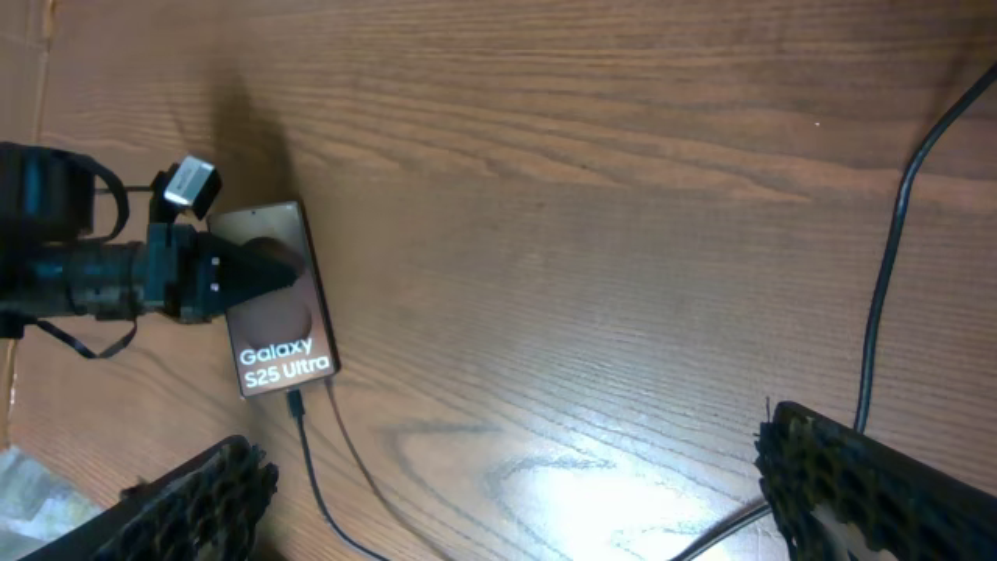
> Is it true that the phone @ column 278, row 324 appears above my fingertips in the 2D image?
yes
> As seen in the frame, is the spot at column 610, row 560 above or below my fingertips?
below
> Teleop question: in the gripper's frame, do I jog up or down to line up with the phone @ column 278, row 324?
down
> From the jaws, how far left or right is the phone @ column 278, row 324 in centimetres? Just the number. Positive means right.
-18.5
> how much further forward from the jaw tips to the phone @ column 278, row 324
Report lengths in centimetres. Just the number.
30.0
